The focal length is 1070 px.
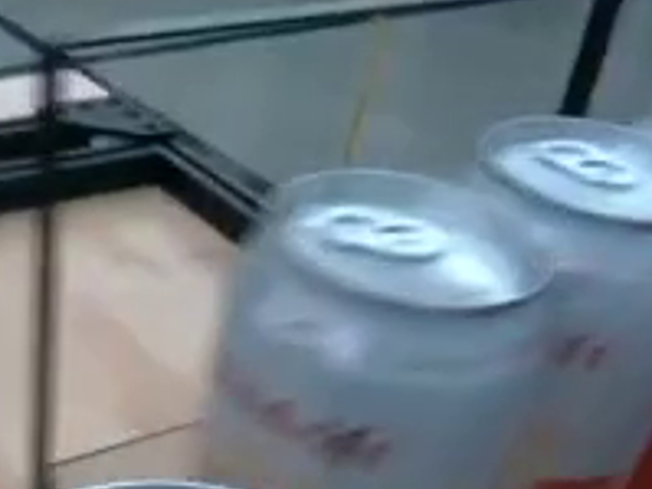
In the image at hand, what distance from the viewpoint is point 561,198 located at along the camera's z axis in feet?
0.827

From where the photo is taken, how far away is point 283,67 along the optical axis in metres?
3.463

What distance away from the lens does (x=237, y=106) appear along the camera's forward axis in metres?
3.133

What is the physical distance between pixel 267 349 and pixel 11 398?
24.2 cm

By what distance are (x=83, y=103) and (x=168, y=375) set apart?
0.838 ft

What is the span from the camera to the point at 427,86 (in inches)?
137.36

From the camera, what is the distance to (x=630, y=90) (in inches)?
137.53

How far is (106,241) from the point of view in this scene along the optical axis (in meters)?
0.551

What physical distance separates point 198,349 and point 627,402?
0.811 feet

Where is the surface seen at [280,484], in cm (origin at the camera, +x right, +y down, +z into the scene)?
(-0.9, 4.9, 21.7)

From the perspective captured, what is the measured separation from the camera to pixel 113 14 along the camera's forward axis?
3.513 meters

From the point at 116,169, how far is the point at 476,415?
42.0 centimetres

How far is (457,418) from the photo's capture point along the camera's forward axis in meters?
0.211

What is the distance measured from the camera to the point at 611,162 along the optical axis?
276 millimetres

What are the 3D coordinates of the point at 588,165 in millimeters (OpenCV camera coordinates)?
(58, -17, 272)

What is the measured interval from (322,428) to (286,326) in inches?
0.82

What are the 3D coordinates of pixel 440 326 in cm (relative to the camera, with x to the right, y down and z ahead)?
(2.0, 1.6, 20.8)
